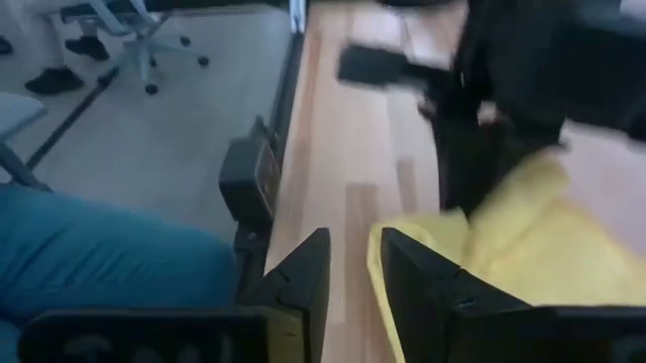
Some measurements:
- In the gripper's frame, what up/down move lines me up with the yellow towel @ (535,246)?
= Down 61 mm.
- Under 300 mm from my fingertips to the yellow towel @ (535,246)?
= Yes.
